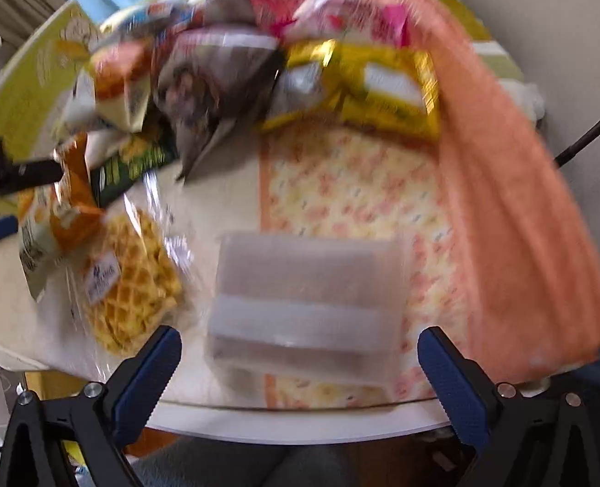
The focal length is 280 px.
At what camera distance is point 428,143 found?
16.1cm

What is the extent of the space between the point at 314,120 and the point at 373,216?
77 mm

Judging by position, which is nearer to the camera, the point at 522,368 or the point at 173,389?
the point at 522,368

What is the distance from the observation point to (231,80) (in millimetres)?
130

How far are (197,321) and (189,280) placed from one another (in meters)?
0.025

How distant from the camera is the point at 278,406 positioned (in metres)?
0.130

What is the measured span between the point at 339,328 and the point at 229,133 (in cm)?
14.6

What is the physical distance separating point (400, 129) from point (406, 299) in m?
0.103

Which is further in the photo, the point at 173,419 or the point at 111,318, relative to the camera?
the point at 111,318

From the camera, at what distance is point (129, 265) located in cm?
14.9

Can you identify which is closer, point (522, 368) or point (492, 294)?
point (522, 368)

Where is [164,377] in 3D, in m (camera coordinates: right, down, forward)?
(-0.049, 0.048, 0.085)

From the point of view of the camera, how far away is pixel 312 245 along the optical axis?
144mm

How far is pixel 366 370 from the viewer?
12.2cm

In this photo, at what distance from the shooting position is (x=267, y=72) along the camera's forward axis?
13.2cm

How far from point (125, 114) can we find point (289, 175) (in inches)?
5.67

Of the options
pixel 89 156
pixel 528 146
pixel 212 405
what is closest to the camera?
pixel 528 146

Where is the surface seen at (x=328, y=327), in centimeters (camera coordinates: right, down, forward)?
(1.3, 3.9, 12.5)

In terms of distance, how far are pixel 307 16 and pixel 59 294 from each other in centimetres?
29.9

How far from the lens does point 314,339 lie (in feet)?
0.407

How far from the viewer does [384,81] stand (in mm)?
143

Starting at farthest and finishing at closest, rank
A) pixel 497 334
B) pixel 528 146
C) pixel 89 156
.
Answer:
pixel 89 156 → pixel 497 334 → pixel 528 146

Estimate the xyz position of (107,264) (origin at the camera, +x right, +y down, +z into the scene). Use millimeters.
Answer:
(-125, 13, 152)
